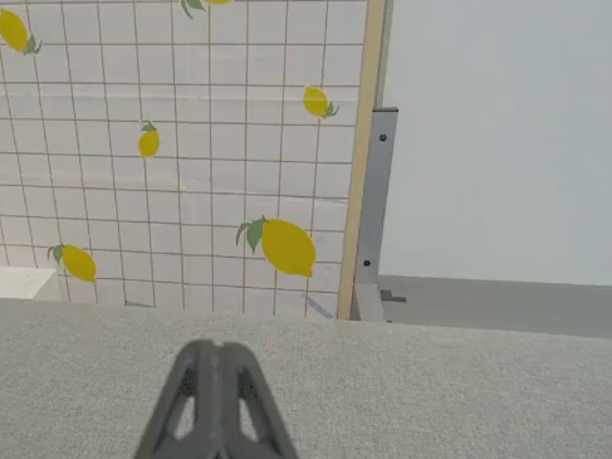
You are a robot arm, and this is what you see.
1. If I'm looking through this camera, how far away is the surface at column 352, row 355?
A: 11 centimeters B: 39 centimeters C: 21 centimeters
B
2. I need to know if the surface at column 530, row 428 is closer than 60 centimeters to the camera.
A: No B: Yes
B
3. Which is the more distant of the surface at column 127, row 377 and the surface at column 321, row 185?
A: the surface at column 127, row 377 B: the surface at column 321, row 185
B
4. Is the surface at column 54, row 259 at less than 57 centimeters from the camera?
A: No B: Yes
A
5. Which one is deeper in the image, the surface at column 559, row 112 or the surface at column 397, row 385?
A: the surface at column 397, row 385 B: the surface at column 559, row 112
B
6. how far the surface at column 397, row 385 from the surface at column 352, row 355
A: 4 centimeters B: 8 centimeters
A
